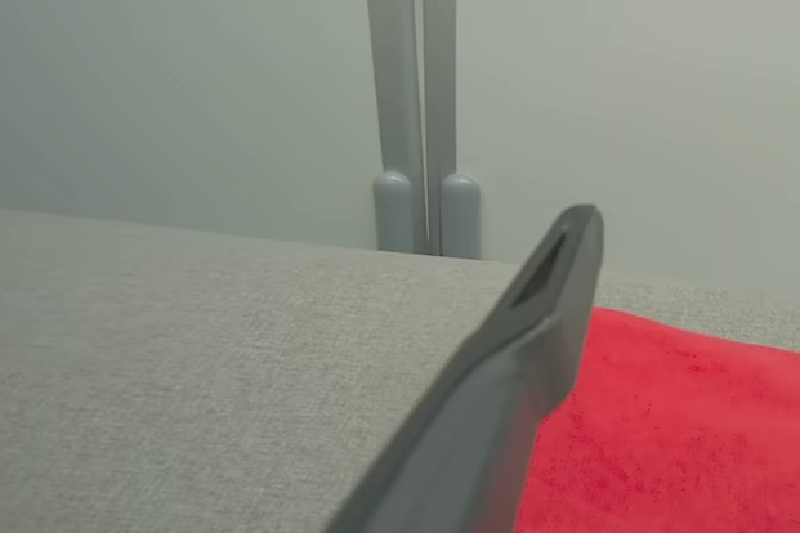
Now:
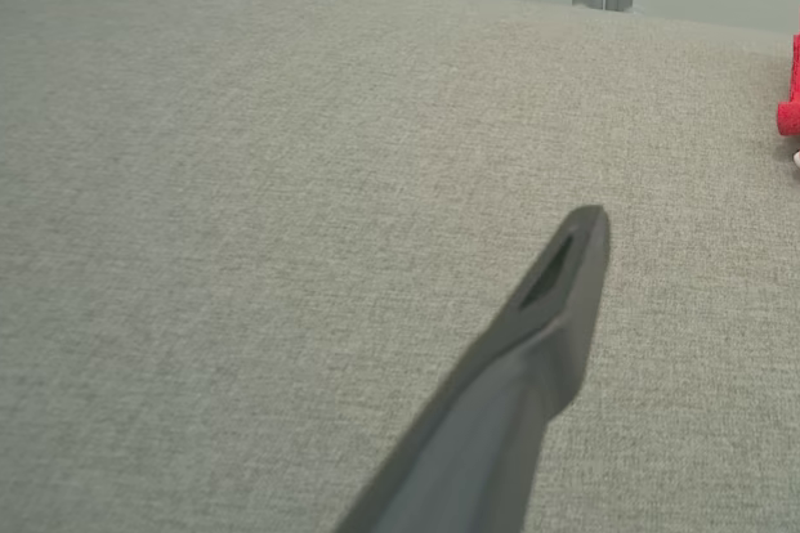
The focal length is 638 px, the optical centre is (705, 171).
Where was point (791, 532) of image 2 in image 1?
out of view
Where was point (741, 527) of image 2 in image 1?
out of view
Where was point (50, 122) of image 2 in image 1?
out of view
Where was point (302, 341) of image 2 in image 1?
out of view
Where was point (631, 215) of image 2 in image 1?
out of view
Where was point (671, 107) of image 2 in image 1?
[278, 518]
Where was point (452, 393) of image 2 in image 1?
on the gripper
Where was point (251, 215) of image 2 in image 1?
out of view
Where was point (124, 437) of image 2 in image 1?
out of view
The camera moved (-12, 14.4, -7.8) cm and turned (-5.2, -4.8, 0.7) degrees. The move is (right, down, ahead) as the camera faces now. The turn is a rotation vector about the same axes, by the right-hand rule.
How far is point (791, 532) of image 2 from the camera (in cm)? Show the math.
Match in image 1: out of view, so can't triangulate
Estimated depth ≈ 17.4 cm
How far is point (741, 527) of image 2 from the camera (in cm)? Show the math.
Match in image 1: out of view, so can't triangulate
Estimated depth ≈ 17.3 cm
